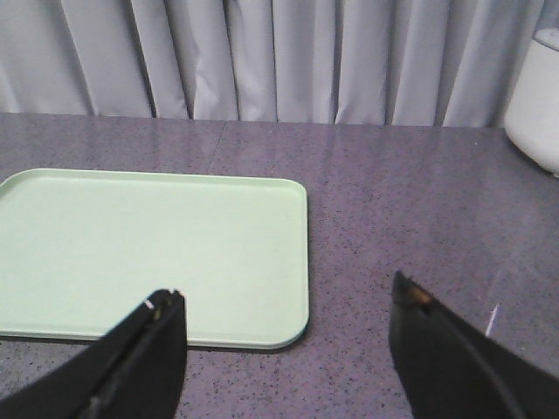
Tell me the distance from the viewpoint to the tray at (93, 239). Roughly is fine.
Answer:
455 mm
Relative to the hand, does the tray fall on the left or right?
Answer:
Left
